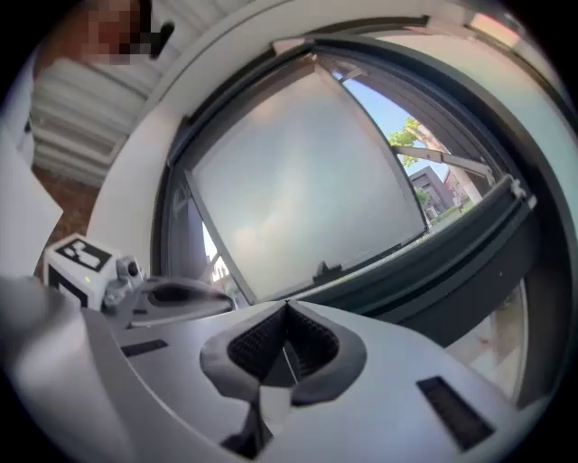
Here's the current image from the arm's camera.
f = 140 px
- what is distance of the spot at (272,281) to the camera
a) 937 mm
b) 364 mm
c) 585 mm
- c
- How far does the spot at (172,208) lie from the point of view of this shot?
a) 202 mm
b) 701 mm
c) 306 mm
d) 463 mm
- d
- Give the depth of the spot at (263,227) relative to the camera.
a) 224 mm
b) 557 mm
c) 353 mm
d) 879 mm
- b
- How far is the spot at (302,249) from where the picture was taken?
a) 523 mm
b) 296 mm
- a
